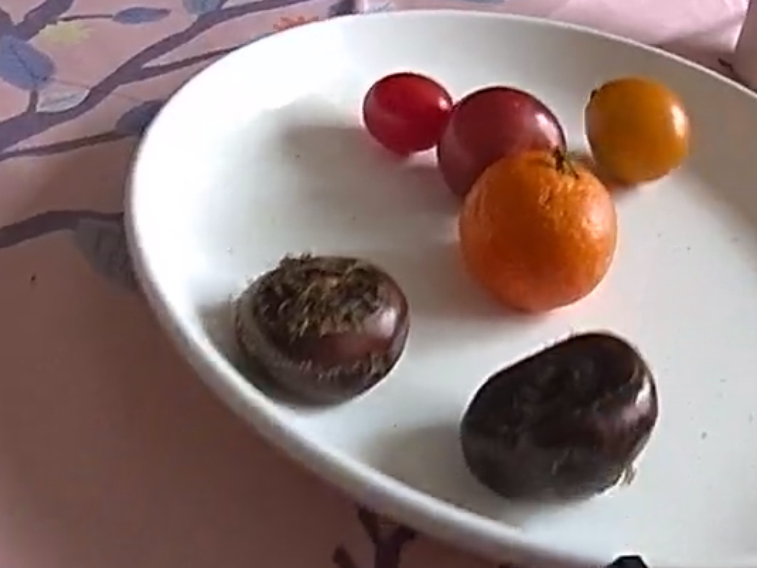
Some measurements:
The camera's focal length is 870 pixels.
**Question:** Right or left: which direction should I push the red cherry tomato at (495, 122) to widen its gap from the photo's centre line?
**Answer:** Right.

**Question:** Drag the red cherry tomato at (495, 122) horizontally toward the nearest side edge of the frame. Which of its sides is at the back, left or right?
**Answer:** Left.

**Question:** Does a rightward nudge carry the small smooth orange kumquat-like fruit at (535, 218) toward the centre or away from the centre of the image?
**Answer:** Away from the centre.

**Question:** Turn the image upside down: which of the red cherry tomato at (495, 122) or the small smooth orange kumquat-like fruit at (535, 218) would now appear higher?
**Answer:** The small smooth orange kumquat-like fruit.

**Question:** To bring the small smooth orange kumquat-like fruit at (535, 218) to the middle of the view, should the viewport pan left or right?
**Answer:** Right.

